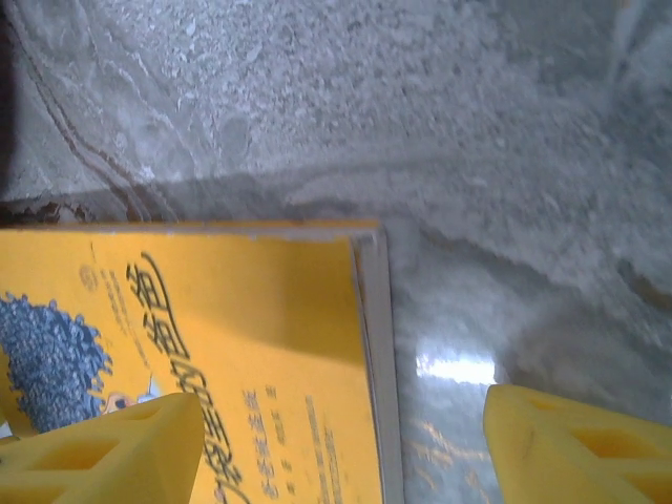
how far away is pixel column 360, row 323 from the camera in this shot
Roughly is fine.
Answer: 9 centimeters or so.
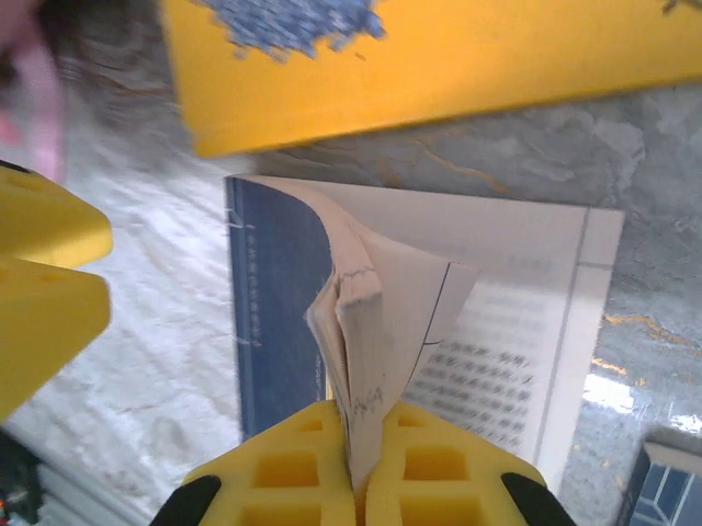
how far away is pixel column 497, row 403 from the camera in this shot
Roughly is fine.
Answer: 15 centimeters or so.
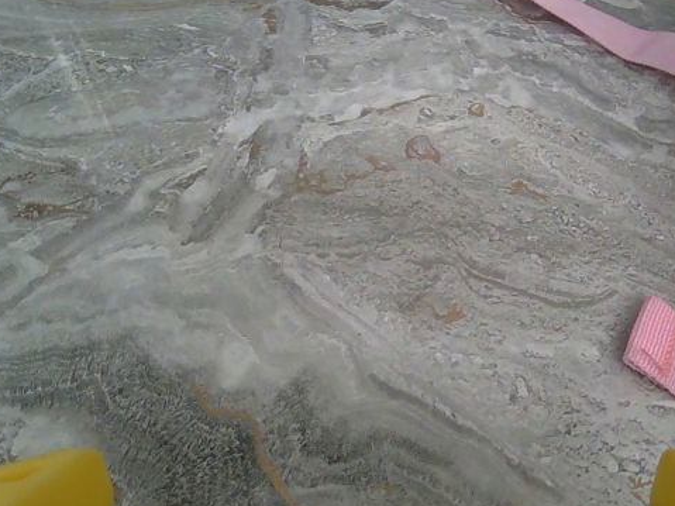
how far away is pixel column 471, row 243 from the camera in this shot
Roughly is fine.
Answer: 19 centimeters or so.
